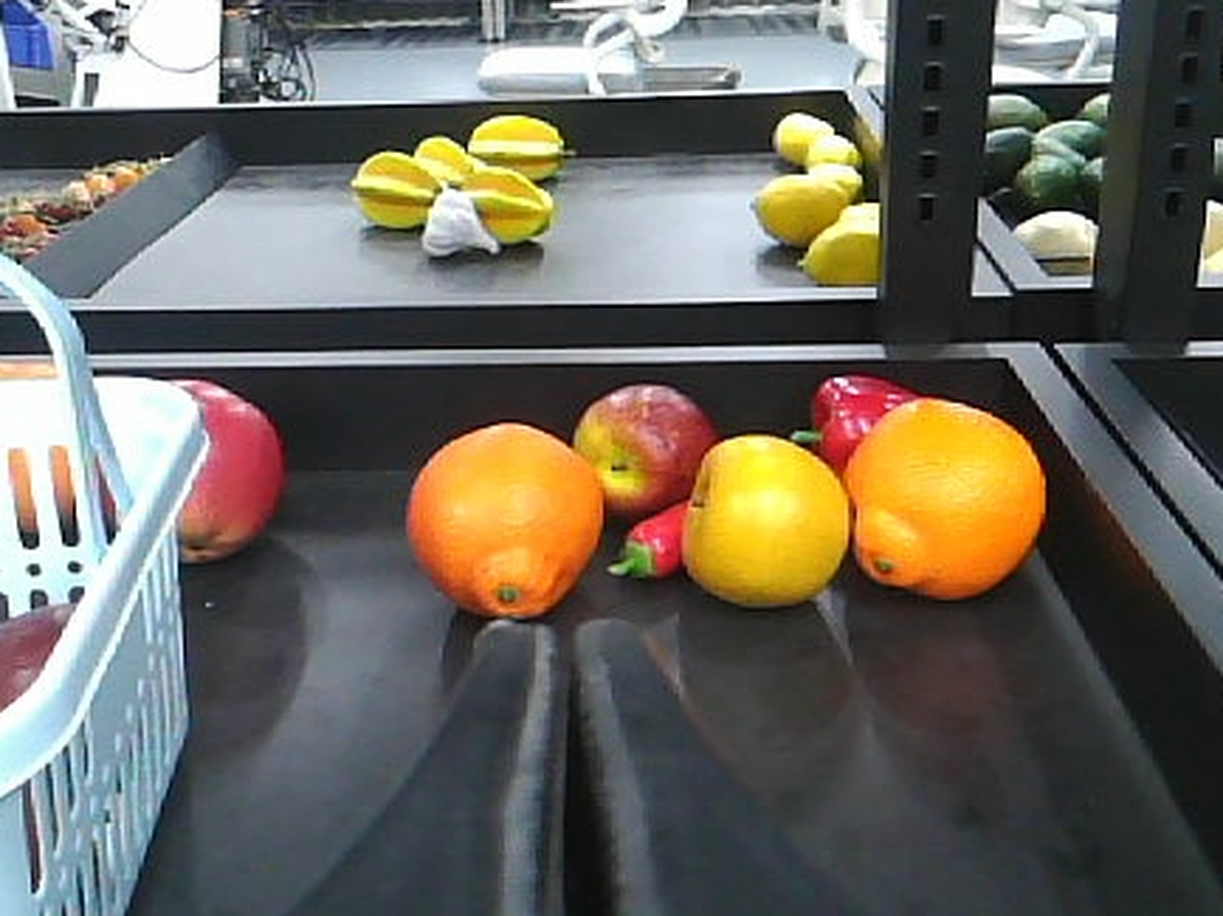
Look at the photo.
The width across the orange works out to 0.092 m.
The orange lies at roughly 0.653 m from the camera.
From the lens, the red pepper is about 0.703 m away.
